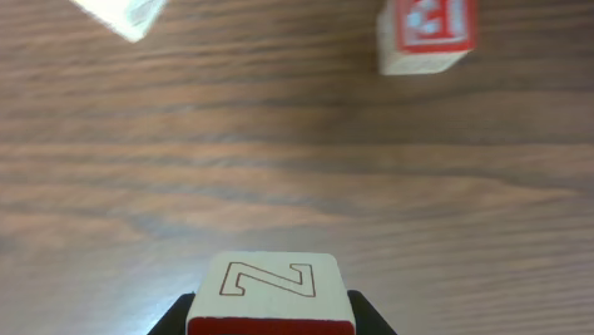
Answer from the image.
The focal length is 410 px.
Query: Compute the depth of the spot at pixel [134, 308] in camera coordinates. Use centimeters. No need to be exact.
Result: Roughly 19cm from the viewpoint.
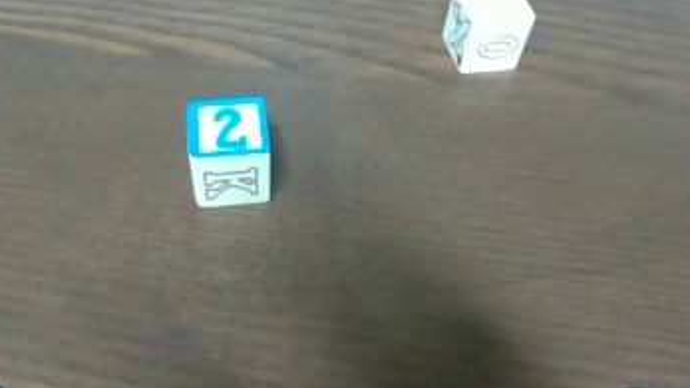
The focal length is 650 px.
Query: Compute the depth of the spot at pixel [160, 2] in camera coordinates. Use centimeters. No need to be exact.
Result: Roughly 33cm from the viewpoint.
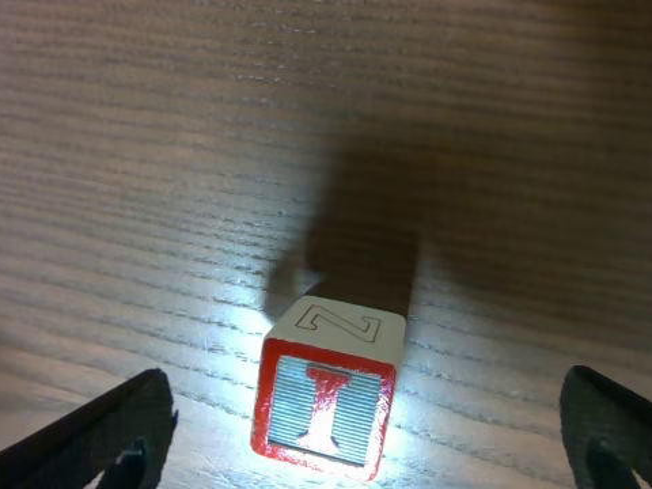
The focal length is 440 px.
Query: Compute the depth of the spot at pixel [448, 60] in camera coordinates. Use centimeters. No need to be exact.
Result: Roughly 11cm from the viewpoint.
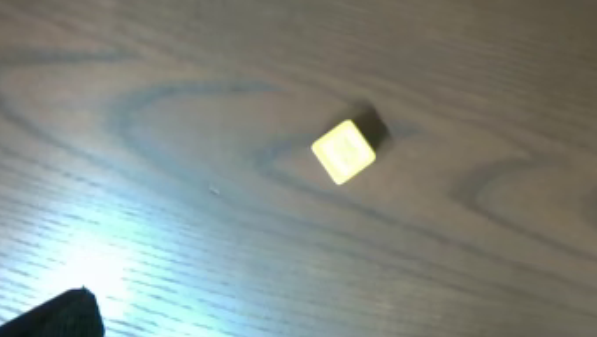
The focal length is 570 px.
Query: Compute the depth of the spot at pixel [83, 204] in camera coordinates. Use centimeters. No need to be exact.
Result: Roughly 40cm from the viewpoint.
